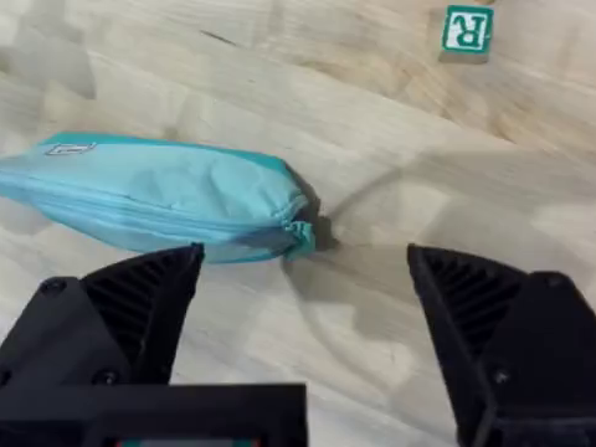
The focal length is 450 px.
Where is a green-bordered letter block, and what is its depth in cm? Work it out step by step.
Pixel: (468, 29)
Edges: (442, 31), (492, 36)
Size in the image = sqrt((492 - 442)^2 + (36 - 31)^2) = 50 px
Actual size ≈ 3.1 cm
Distance = focal length * actual size / size in the image = 450 * 3.1 / 50 = 27.9 cm
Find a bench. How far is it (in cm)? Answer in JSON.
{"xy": [594, 186], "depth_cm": 31.4}
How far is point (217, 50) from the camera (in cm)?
36.2
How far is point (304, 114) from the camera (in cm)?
35.1
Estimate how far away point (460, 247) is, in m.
0.334
